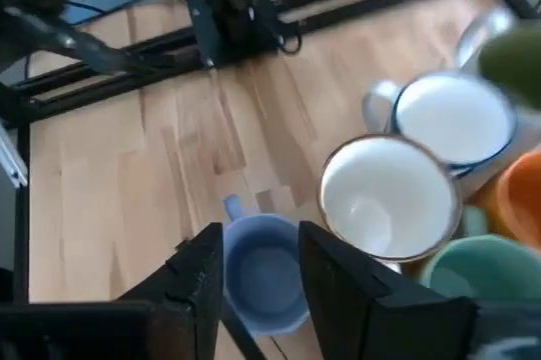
tool-frame planar TCP move to the white mug located at [452, 111] (cm; count left and up as positive) ... -16.0, 1.9
forward reach from the jaw tips to the white mug located at [452, 111] (cm) ... 15.6
